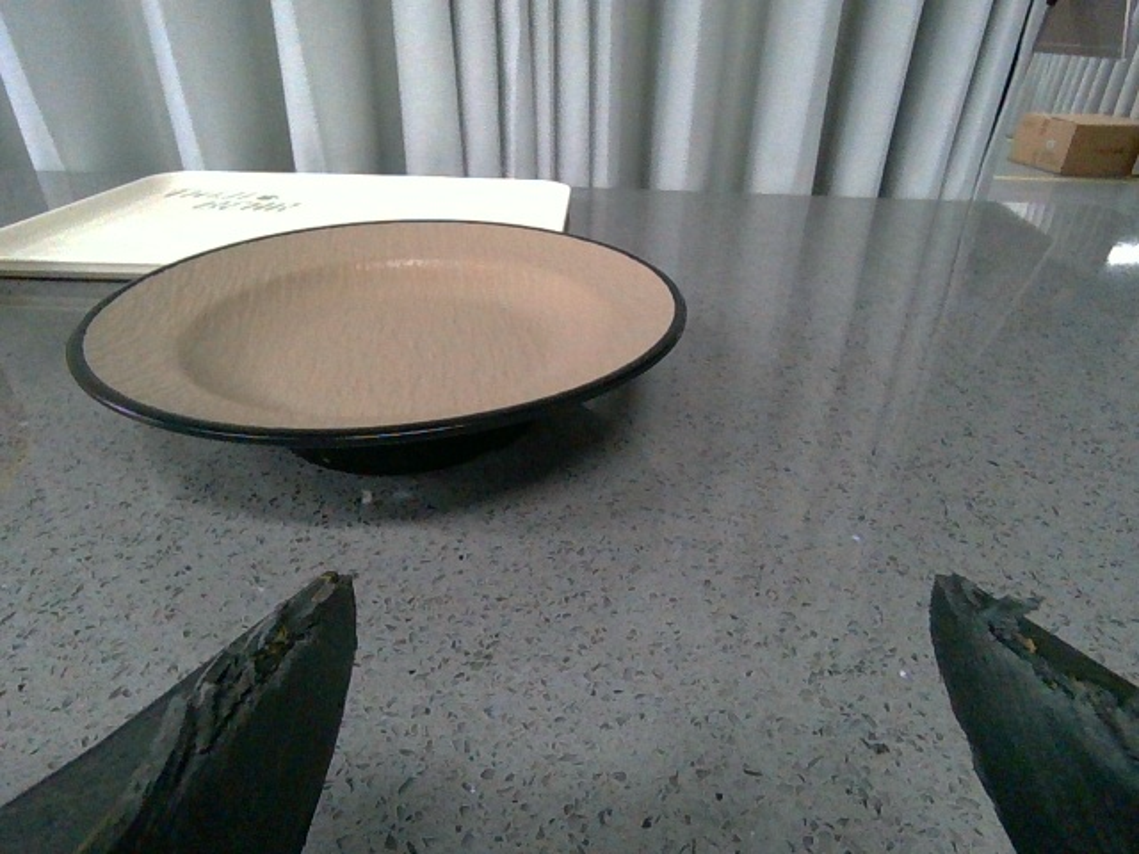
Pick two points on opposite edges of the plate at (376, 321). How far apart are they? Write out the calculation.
True size ≈ 19.6 cm
Edges: (69, 364), (682, 334)
Size in pixels = √((682 - 69)² + (364 - 334)²) = 614 px
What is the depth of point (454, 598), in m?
0.201
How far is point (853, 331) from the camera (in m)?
0.387
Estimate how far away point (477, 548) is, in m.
0.220
